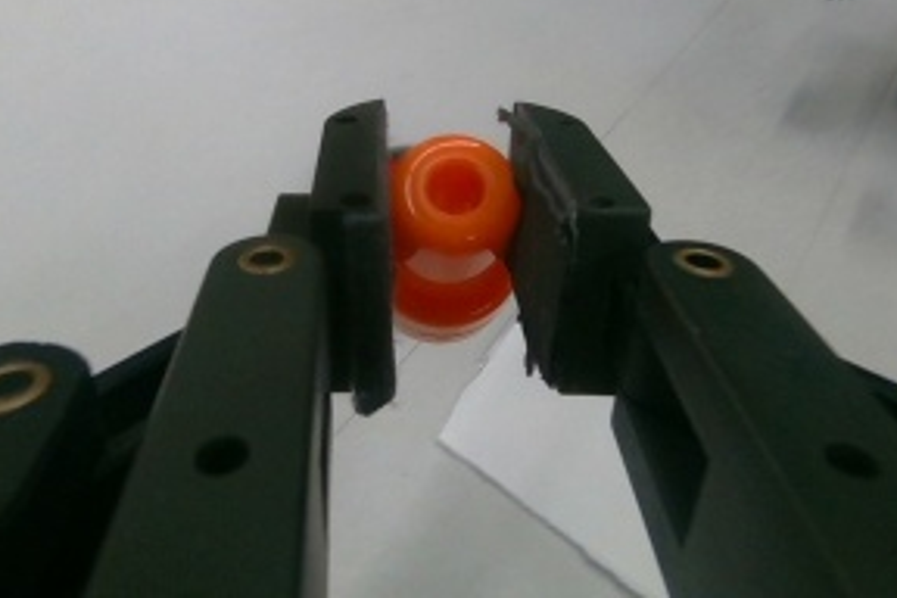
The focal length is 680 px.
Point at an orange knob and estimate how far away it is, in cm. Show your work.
Pixel: (453, 188)
Edges: (451, 135), (461, 334)
Apparent span = √((461 − 451)² + (334 − 135)²) = 199 px
Physical span ≈ 3.2 cm
Distance from the camera = focal length × physical span ÷ apparent span = 680 × 3.2 ÷ 199 = 10.9 cm
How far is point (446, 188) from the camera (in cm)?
10.5
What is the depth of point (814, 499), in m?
0.046
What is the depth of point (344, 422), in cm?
20.1
